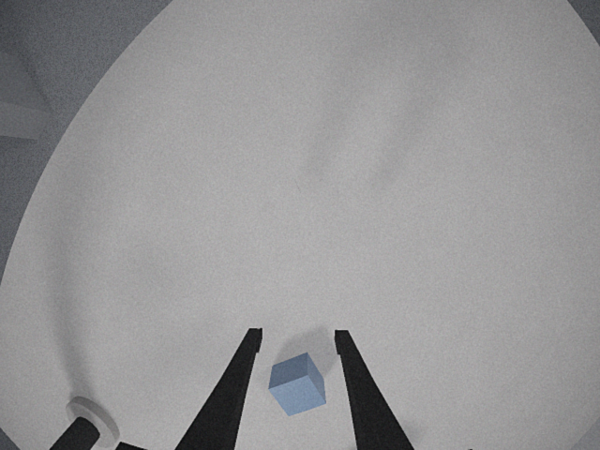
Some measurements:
Ignoring left-right and up-down, how far ahead of the fingers along the gripper's axis is the cube?
[A] 9.5 centimeters
[B] 5.0 centimeters
[C] 18.1 centimeters

B

Report fingertip-to-spot at (447, 393) range.
[A] 6.2 centimeters
[B] 12.2 centimeters
[C] 24.0 centimeters
[D] 3.2 centimeters

C

Which way should I jog the tool to line it up with the spot at (557, 51), left or right?
[A] right
[B] left

A

